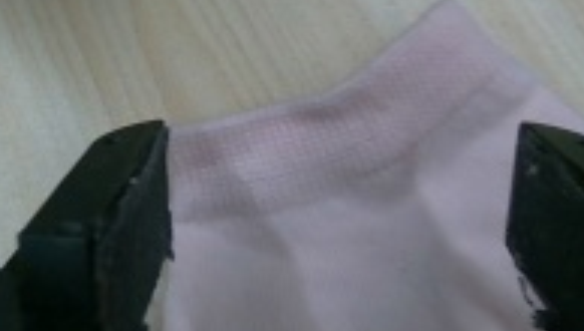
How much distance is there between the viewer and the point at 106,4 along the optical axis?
5.65 inches

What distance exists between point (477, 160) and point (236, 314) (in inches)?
2.24

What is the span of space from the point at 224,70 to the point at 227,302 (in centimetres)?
4.8

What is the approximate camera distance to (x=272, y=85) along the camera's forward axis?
0.14 meters

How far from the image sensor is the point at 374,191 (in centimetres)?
13.3

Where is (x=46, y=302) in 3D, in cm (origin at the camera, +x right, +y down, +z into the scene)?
(-2.7, 1.5, 7.2)

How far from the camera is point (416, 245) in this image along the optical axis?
130 millimetres

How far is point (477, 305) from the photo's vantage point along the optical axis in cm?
12.7

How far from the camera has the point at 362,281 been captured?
12.8 centimetres

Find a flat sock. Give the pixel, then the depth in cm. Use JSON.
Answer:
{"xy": [371, 278], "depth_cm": 12.8}

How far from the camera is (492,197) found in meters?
0.13

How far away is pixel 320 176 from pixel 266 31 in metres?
0.03

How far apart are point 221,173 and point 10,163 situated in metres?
0.04

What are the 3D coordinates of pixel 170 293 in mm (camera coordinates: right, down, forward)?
(-24, 25, 128)

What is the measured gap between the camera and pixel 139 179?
8.6 centimetres
